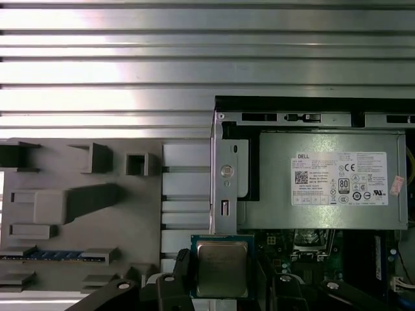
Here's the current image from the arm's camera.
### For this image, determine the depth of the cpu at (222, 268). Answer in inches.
That's 5.8in.

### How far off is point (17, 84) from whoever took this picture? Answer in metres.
It's about 0.367m away.

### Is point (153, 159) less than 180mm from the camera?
no

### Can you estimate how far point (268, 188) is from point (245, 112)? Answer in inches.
About 2.4in.

